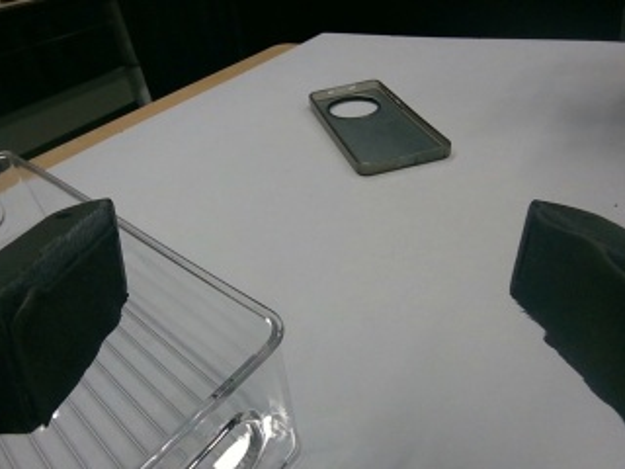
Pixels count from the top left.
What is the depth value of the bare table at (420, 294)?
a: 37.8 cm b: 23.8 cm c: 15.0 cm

b

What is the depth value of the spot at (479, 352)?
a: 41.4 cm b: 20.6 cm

b

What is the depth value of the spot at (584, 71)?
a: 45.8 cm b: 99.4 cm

a

